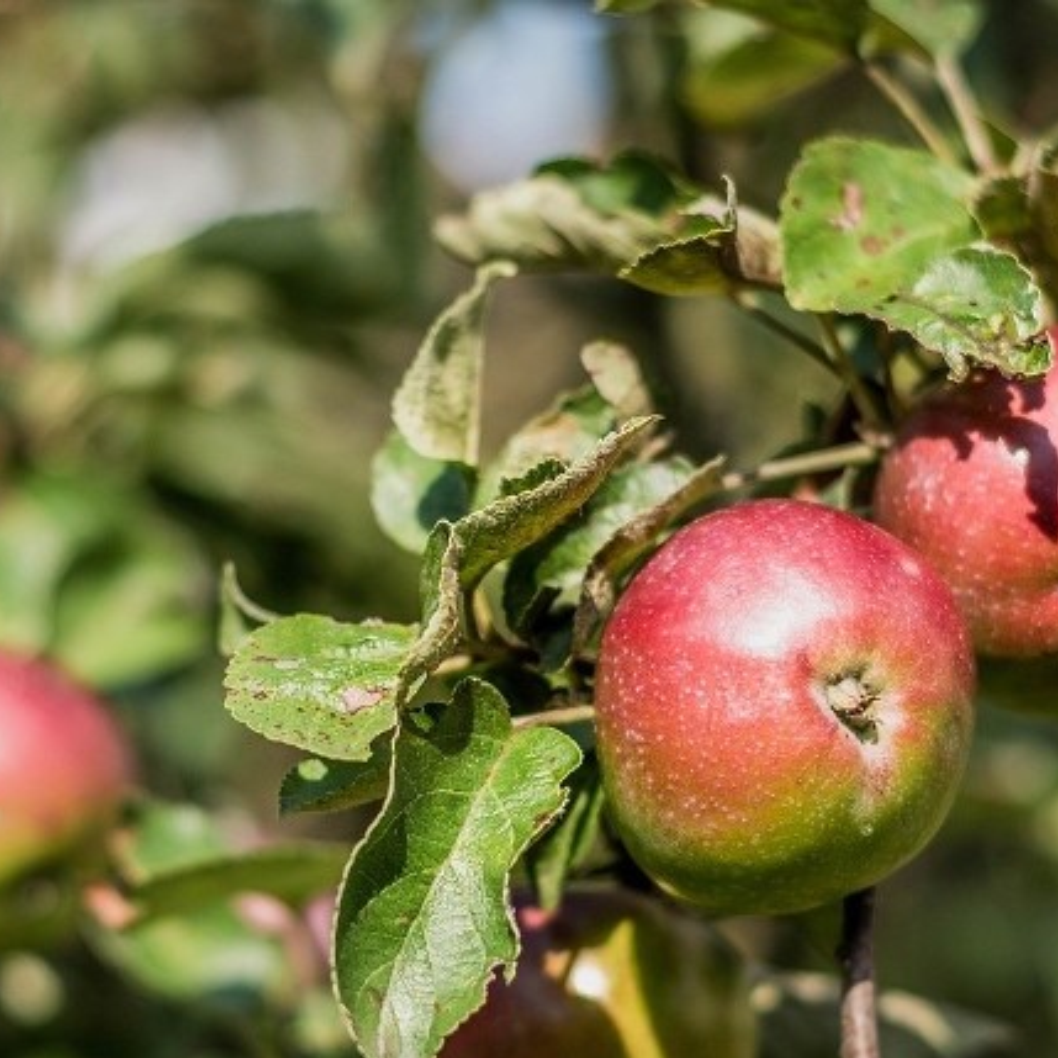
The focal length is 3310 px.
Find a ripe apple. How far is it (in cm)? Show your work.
Pixel: (780, 709)
Endpoints: (731, 911), (834, 511)
Apparent span = sqrt((834 - 731)^2 + (911 - 511)^2) = 413 px
Physical span ≈ 7.1 cm
Distance = focal length * physical span / apparent span = 3310 * 7.1 / 413 = 56.9 cm
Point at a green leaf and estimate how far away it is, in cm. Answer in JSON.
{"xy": [440, 876], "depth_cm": 56.6}
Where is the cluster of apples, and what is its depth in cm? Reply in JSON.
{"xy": [839, 731], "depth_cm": 56.2}
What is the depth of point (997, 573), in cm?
58.6
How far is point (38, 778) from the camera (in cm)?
80.4
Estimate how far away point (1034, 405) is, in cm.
58.8
